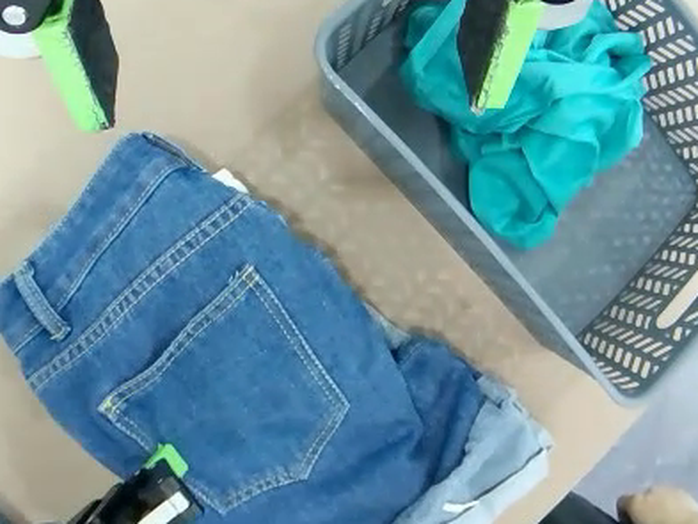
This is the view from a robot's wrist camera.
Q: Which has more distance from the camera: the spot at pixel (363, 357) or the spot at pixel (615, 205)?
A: The spot at pixel (615, 205) is farther.
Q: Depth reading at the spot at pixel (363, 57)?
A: It's roughly 18.3 inches from the lens.
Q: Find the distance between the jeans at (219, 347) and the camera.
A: Close to 15.6 inches.
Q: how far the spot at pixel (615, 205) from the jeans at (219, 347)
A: Approximately 13.1 inches.
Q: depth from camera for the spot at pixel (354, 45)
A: Estimated at 16.7 inches.
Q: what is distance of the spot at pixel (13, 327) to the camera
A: It's roughly 15.2 inches from the lens.
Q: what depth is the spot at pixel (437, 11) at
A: Approximately 17.6 inches.
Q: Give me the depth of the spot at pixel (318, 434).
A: The camera is 16.5 inches from the spot at pixel (318, 434).
